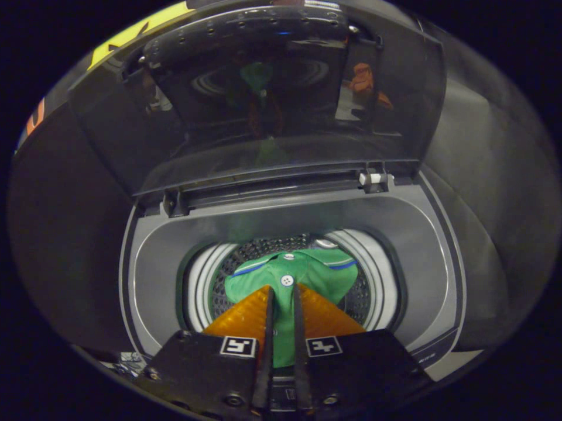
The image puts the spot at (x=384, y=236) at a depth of 22 centimetres.
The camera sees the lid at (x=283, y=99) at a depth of 13 centimetres.
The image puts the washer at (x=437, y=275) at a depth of 14 centimetres.
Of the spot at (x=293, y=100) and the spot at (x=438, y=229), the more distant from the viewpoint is the spot at (x=438, y=229).
